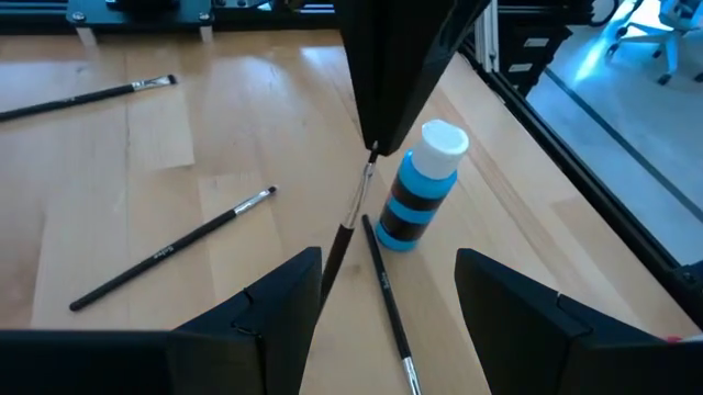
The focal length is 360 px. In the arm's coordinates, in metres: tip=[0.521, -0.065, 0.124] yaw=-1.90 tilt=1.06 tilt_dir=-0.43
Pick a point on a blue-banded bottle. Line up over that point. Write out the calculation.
Blue-banded bottle: at (425, 179)
Going straight down, the gripper lands at: (338, 373)
Error right in the image ≈ 0.037 m
Error up in the image ≈ 0.083 m
Image right, in the arm's axes = (cos(yaw), sin(yaw)) = (cos(-1.90), sin(-1.90)) = (-0.323, -0.946)
Image up, in the arm's axes = (-sin(yaw), cos(yaw)) = (0.946, -0.323)
Move = error right × image right + error up × image up = 0.037 × (-0.323, -0.946) + 0.083 × (0.946, -0.323) = (0.067, -0.062) m
New position = tip + move = (0.521, -0.065) + (0.067, -0.062) = (0.588, -0.127) m
Distance to move = √(0.067² + (-0.062)²) = 0.091 m
Already lined up (within 0.02 m)? 0.091 ≥ 0.02, so no
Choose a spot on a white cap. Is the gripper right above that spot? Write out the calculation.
White cap: at (441, 148)
Going straight down, the gripper lands at: (338, 373)
Error right in the image ≈ 0.039 m
Error up in the image ≈ 0.084 m
Image right, in the arm's axes = (cos(yaw), sin(yaw)) = (cos(-1.90), sin(-1.90)) = (-0.323, -0.946)
Image up, in the arm's axes = (-sin(yaw), cos(yaw)) = (0.946, -0.323)
Move = error right × image right + error up × image up = 0.039 × (-0.323, -0.946) + 0.084 × (0.946, -0.323) = (0.067, -0.064) m
New position = tip + move = (0.521, -0.065) + (0.067, -0.064) = (0.588, -0.129) m
Distance to move = √(0.067² + (-0.064)²) = 0.093 m
Lined up (within 0.02 m)? 0.093 ≥ 0.02, so no
